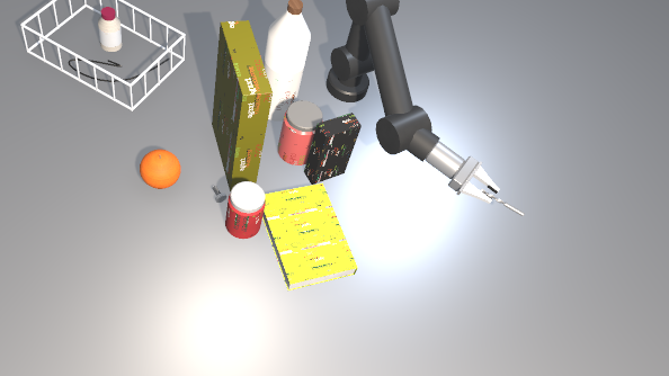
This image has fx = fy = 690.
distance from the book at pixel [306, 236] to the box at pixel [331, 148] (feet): 0.6
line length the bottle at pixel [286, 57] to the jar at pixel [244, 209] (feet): 1.1
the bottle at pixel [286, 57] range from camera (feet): 4.7
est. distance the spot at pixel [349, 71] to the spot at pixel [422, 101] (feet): 0.8
